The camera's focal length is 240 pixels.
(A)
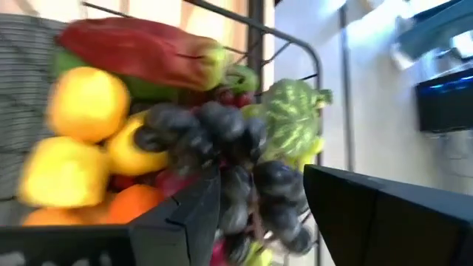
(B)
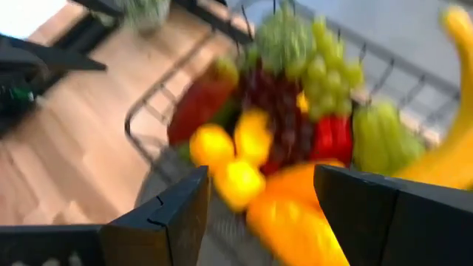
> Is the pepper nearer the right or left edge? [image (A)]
Left.
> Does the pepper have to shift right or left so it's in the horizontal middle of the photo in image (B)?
Left.
